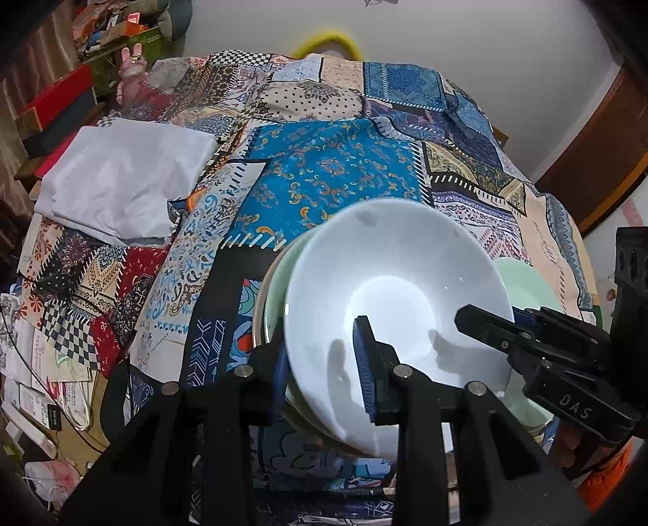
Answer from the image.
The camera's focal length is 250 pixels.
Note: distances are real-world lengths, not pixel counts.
Prompt: How far off is pixel (158, 317) from pixel (133, 189)?
Response: 34.1 cm or so.

Prompt: How far away from the viewer does pixel (517, 350) sit?
Response: 9.9 cm or so.

Prompt: which one closer to camera, pixel (133, 189) or pixel (401, 175)?
Response: Pixel (401, 175) is nearer the lens.

Prompt: Quick one: pixel (158, 317) or pixel (491, 141), which is farther out from the camera?
Response: I'd go with pixel (491, 141).

Prompt: Could you estimate how far pixel (450, 68) is from the camera?
Response: Looks like 107.9 cm.

Prompt: Determine whether pixel (395, 408) is located at a distance greater than 10 cm from the camera. Write 1 for yes and 0 for no.
Response: 0

Prompt: How far apart, point to point, are pixel (517, 350) and pixel (491, 141)?
Response: Around 71.4 cm, point to point.

Prompt: Measure the straight-line distance from pixel (395, 408) to pixel (401, 175).
Response: It's about 30.0 cm.

